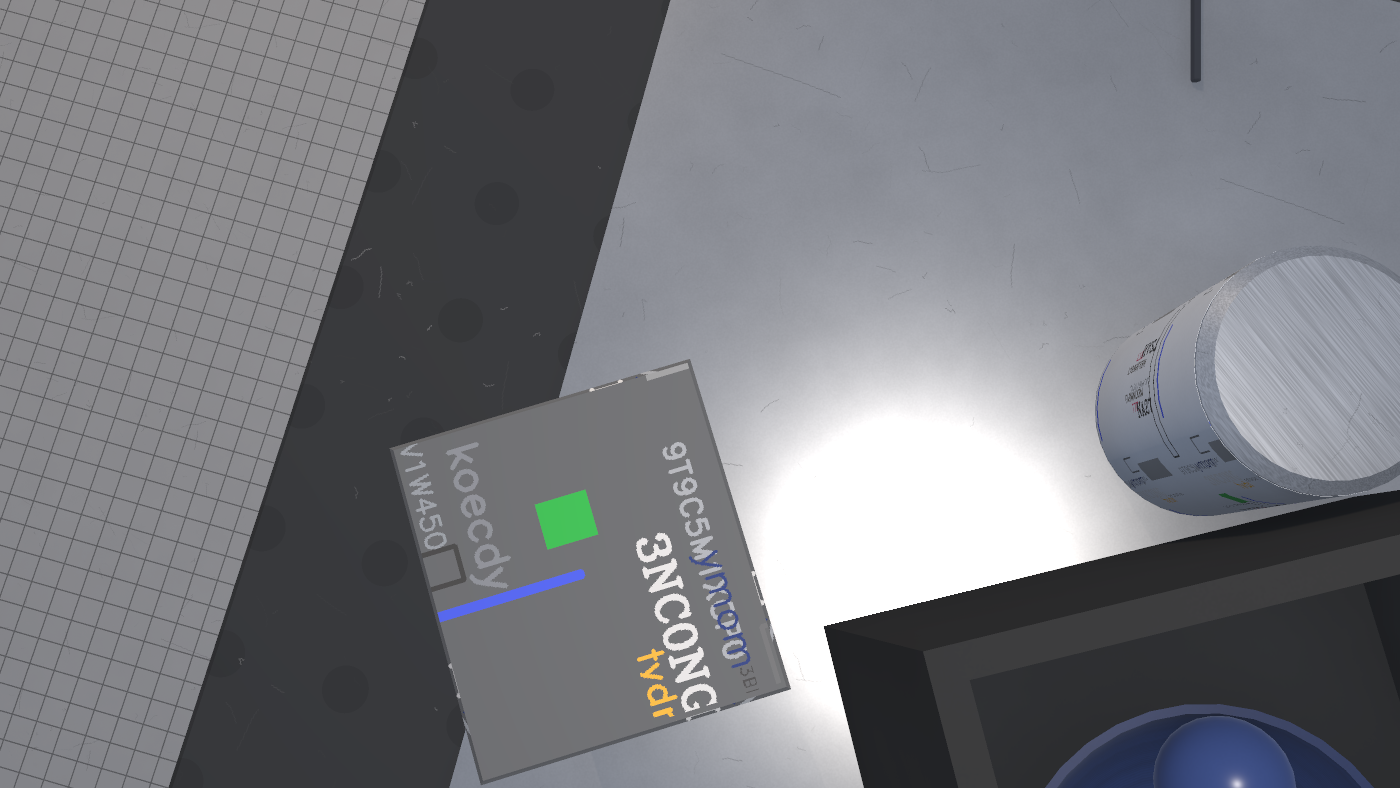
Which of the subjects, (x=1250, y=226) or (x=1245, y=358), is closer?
(x=1245, y=358)

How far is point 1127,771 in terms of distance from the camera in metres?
0.469

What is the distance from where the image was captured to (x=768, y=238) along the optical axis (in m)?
0.511

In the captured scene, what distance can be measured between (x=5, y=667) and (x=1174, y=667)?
41.92 inches

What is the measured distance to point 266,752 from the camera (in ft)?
1.590

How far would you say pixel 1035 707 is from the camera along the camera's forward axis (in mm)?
483

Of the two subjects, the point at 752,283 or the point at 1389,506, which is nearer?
the point at 1389,506

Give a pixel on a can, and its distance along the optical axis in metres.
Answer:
[1261,388], 0.391 metres

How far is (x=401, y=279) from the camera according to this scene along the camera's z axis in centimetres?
51.0

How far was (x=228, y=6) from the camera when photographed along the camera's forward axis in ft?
4.218

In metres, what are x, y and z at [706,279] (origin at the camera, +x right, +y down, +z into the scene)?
(0.002, -0.043, 0.509)

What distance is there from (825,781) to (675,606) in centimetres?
23.0

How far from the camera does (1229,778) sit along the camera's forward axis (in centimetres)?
41.8

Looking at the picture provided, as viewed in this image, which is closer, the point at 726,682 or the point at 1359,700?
the point at 726,682

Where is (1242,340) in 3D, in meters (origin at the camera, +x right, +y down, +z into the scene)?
(0.157, -0.015, 0.394)

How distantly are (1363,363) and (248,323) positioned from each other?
104.3cm

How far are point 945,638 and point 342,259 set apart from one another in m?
0.307

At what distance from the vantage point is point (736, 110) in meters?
0.518
